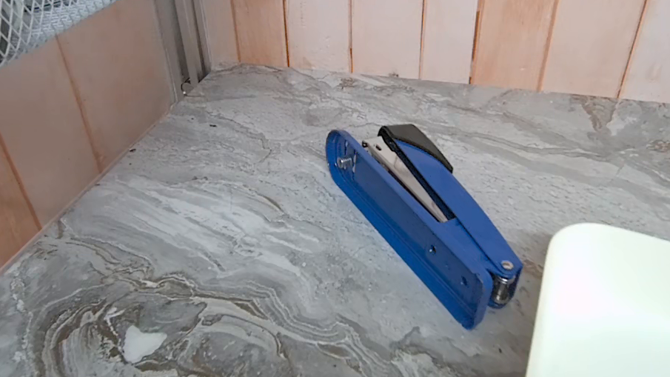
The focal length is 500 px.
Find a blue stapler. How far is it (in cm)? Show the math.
Position in the image: (394, 175)
Endpoints: (389, 243), (459, 182)
Apparent size = sqrt((459 - 389)^2 + (243 - 182)^2) = 93 px
Actual size: about 5.2 cm
Depth = focal length * actual size / apparent size = 500 * 5.2 / 93 = 28.0 cm
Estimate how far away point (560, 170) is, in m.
0.35
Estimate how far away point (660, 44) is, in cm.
42.8
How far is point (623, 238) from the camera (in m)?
0.24
